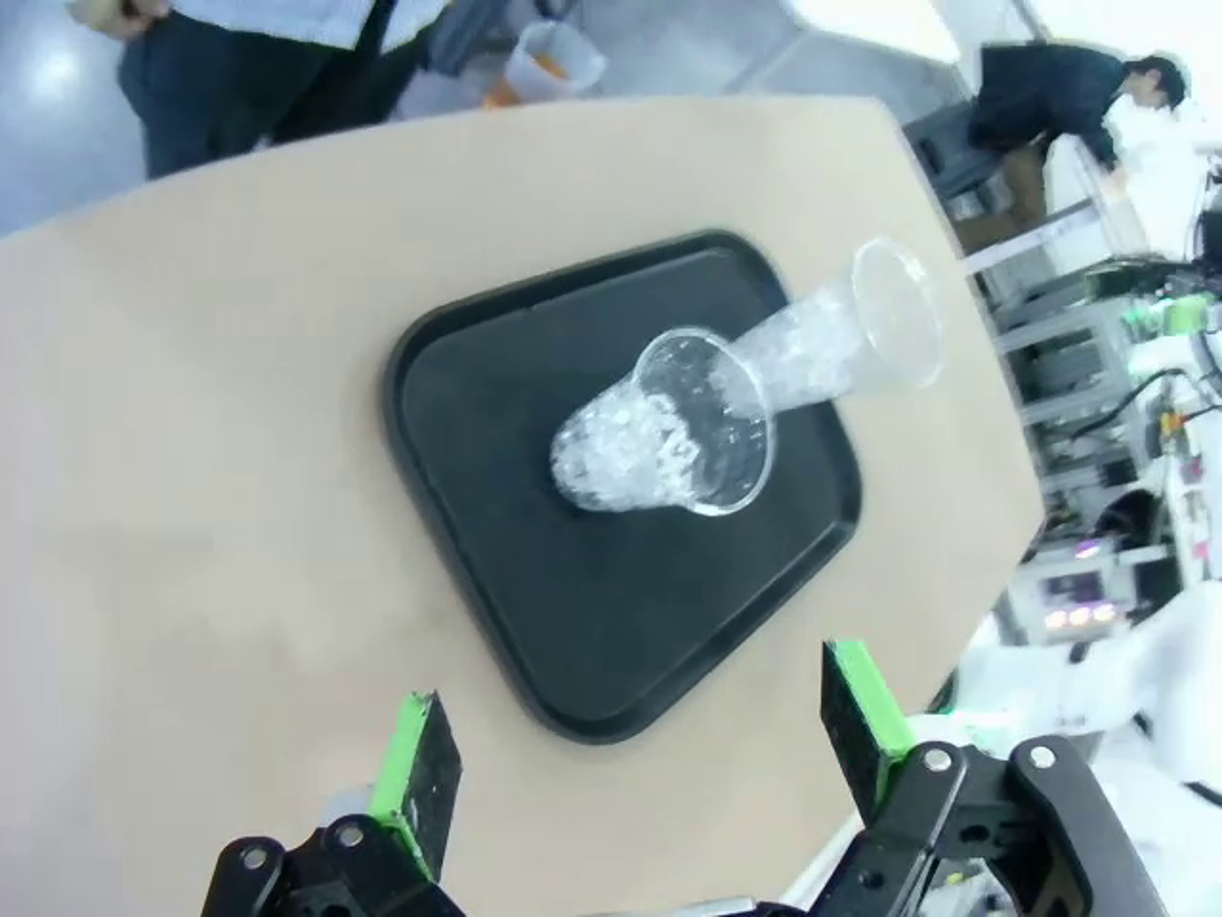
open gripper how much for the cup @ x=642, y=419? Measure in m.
About 0.110 m, judging by the image.
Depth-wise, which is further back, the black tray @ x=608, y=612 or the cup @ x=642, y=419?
The black tray, I'd say.
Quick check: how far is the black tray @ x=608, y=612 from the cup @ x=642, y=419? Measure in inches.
Roughly 5.6 in in a straight line.
